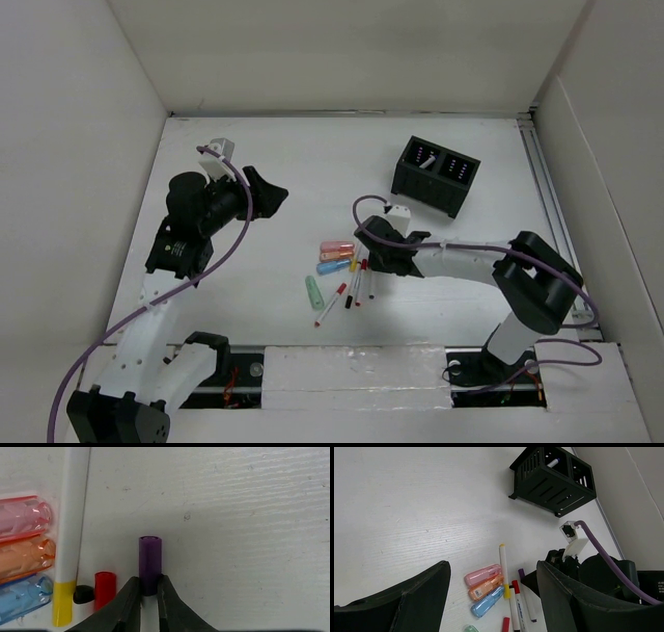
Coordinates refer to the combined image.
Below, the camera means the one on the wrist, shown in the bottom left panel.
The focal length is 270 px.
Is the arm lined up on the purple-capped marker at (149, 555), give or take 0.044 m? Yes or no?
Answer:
Yes
